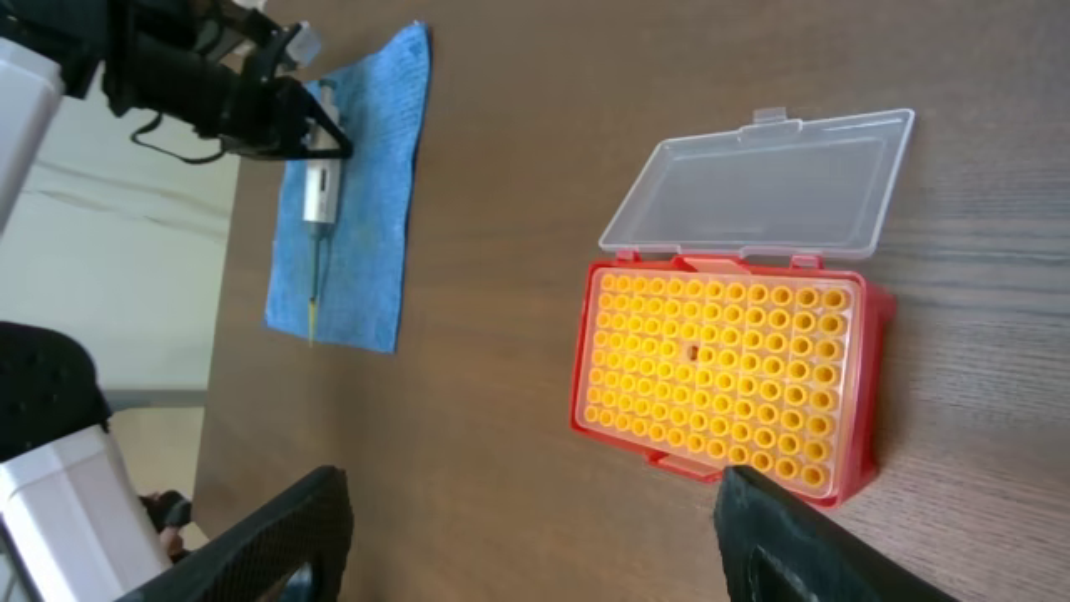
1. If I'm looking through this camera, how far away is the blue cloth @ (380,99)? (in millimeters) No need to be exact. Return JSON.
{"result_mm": 545}
